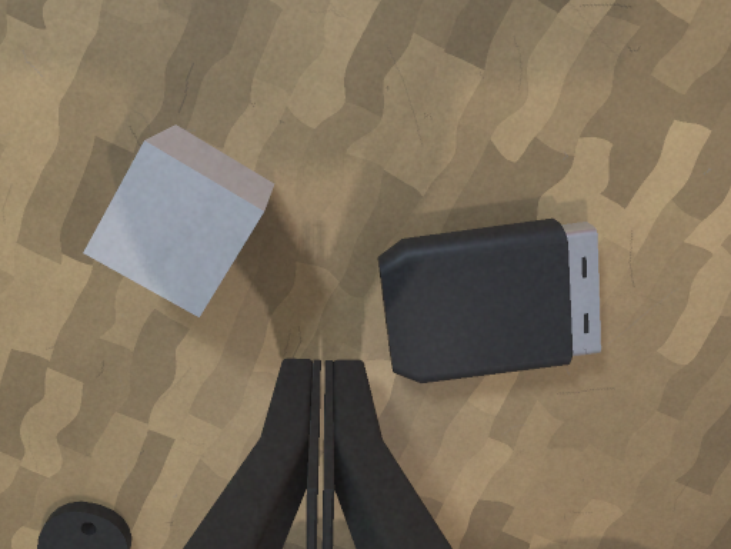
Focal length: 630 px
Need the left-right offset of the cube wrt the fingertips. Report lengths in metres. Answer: left by 0.027 metres
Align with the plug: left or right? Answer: right
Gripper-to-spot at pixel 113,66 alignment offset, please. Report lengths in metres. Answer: left by 0.045 metres / up by 0.070 metres
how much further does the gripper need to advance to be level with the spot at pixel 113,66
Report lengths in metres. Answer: 0.010 metres
